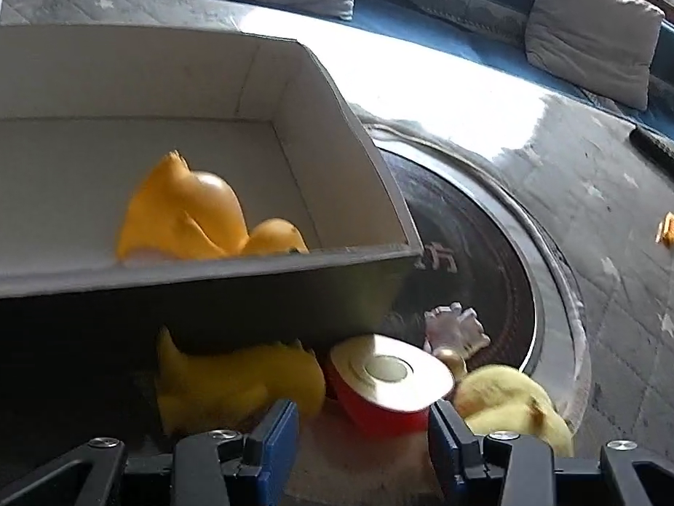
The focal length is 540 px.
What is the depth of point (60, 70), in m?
0.265
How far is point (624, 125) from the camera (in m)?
0.682
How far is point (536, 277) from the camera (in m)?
0.371
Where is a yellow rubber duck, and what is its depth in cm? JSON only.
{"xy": [205, 392], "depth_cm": 19.1}
